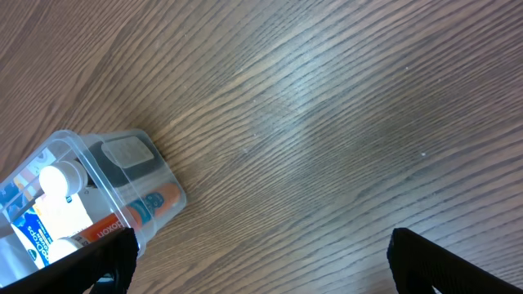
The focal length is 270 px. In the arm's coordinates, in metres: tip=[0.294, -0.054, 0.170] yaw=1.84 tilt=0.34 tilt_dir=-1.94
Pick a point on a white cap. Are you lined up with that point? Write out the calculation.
White cap: pixel (64, 179)
Going straight down, the gripper lands at: (309, 142)
Error right in the image ≈ -0.184 m
Error up in the image ≈ -0.020 m
Image right, in the arm's axes = (cos(yaw), sin(yaw)) = (cos(1.84), sin(1.84)) = (-0.266, 0.964)
Image up, in the arm's axes = (-sin(yaw), cos(yaw)) = (-0.964, -0.266)
Move = error right × image right + error up × image up = -0.184 × (-0.266, 0.964) + (-0.020) × (-0.964, -0.266) = (0.068, -0.172) m
Target = tip + move = (0.294, -0.054) + (0.068, -0.172) = (0.362, -0.226) m
Distance to move = √(0.068² + (-0.172)²) = 0.185 m
Lined up (within 0.02 m)? 0.185 ≥ 0.02, so no
